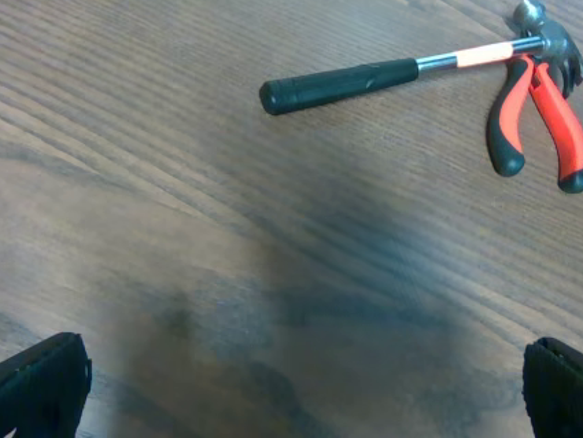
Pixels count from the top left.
TCP to the red-handled pliers at x=528, y=72 along tool axis - 18 cm
jaw alignment to the red-handled pliers at x=528, y=72 - 12 cm right and 3 cm up
